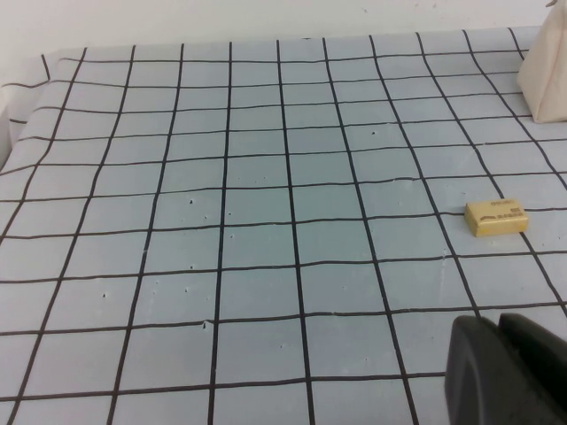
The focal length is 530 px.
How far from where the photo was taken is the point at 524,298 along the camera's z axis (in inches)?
12.09

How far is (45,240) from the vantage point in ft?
1.18

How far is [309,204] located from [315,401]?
15.1cm

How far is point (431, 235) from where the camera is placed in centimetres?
34.8

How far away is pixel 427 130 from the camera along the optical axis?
44.2 centimetres

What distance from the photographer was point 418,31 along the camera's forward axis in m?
0.57

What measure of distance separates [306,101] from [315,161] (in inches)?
3.67

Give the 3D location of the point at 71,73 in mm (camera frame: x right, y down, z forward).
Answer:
(-205, -145, 531)

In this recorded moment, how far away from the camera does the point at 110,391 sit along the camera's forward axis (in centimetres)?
27.2

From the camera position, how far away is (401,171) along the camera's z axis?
401 mm

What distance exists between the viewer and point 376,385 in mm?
269

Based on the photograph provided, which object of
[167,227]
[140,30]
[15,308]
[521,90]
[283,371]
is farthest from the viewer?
[140,30]

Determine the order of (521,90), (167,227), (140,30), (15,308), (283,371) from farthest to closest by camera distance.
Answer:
1. (140,30)
2. (521,90)
3. (167,227)
4. (15,308)
5. (283,371)

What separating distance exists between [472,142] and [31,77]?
43.7 cm

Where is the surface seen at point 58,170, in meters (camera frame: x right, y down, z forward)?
(-0.172, -0.038, 0.418)

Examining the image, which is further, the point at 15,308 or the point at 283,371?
the point at 15,308

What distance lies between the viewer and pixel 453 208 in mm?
367

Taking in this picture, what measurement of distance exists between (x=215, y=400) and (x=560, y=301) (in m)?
0.20

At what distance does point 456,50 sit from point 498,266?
0.993 feet

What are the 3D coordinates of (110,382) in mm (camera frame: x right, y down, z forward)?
(-87, 83, 276)

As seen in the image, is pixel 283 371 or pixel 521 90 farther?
pixel 521 90

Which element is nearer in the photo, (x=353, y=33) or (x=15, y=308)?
(x=15, y=308)

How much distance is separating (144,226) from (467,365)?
297 mm
